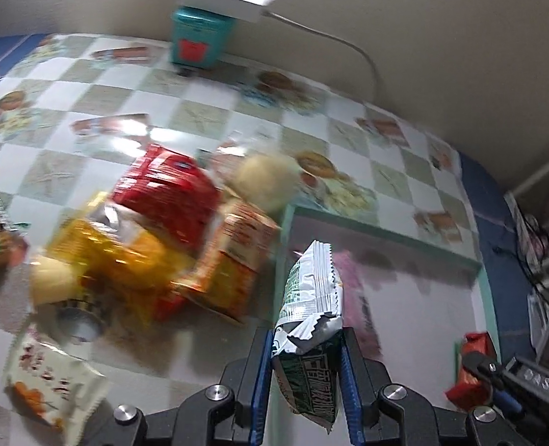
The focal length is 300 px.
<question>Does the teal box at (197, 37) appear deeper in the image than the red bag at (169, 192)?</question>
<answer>yes</answer>
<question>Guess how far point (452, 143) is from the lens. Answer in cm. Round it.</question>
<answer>54 cm</answer>
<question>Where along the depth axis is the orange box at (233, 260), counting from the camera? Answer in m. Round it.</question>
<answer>0.22 m</answer>
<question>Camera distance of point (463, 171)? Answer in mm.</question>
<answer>517 mm</answer>
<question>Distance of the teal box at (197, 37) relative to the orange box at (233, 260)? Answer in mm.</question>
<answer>319 mm</answer>
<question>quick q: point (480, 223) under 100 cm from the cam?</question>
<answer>yes</answer>
